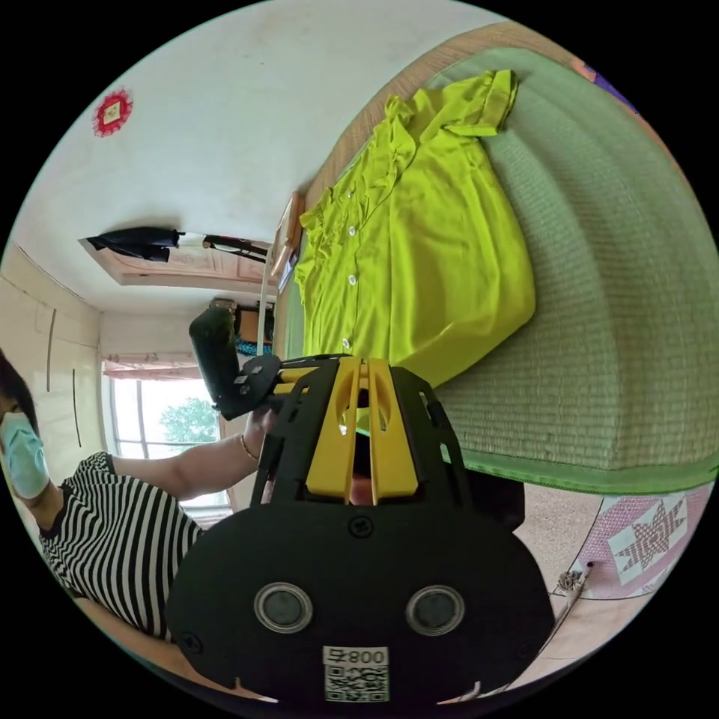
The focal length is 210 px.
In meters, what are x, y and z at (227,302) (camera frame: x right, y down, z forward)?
(-1.922, -0.940, 2.666)

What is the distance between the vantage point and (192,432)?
3405mm

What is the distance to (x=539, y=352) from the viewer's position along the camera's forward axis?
0.168 metres

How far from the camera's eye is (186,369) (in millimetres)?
3045

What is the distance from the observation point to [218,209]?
0.940m

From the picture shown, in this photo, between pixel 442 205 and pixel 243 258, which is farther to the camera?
pixel 243 258

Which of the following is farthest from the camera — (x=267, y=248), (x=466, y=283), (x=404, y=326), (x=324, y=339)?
(x=267, y=248)

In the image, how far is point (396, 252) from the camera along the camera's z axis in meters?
0.351

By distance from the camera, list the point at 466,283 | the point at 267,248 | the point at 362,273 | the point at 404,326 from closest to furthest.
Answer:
the point at 466,283, the point at 404,326, the point at 362,273, the point at 267,248

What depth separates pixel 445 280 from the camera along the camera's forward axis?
26.7 cm

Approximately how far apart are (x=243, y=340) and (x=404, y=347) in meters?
3.208

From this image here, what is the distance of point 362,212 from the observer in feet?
1.543

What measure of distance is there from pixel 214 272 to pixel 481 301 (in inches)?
112.64

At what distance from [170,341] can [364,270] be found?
423.3 cm

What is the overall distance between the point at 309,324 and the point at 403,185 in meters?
0.553

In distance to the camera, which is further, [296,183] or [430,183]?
[296,183]

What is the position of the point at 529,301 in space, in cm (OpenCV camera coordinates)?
(17.9, -6.8, 17.0)

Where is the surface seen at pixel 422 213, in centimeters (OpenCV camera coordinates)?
(11.4, -26.8, 30.0)

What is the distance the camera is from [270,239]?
4.436ft

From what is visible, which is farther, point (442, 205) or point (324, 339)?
point (324, 339)

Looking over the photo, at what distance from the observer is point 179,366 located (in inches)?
117.12

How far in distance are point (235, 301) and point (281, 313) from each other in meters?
2.161

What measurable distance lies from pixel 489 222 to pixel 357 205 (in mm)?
434
